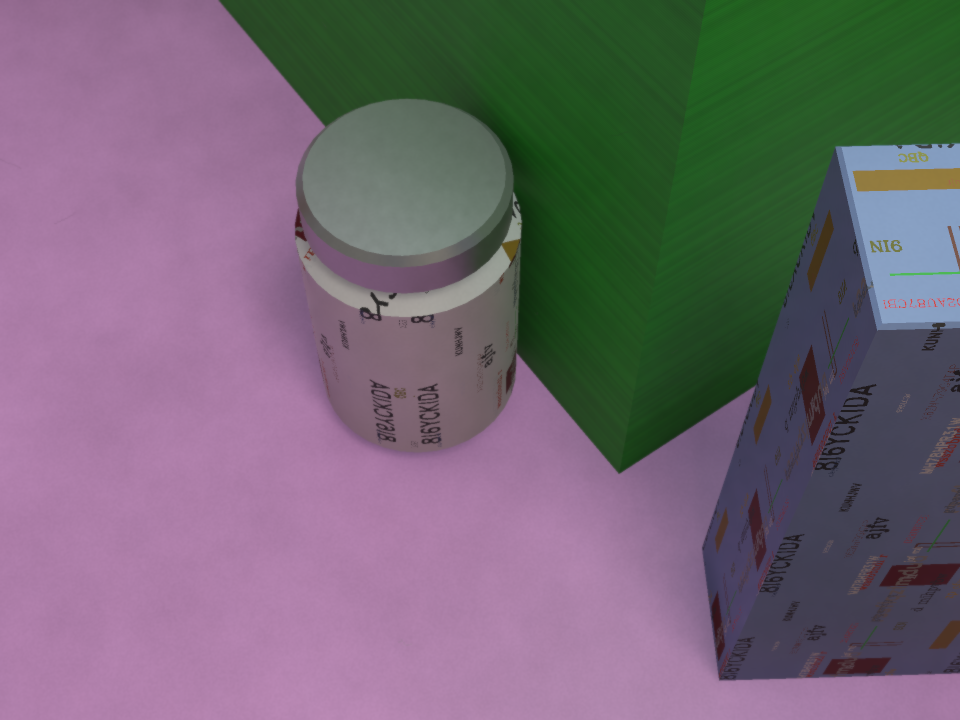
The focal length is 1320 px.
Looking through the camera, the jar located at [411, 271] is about 32.4 cm away.
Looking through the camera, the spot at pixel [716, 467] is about 40.1 cm away.
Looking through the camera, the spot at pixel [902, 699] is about 36.3 cm away.
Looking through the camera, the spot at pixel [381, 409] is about 37.9 cm away.
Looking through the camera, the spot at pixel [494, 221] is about 32.9 cm away.
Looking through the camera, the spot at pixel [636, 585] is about 38.1 cm away.
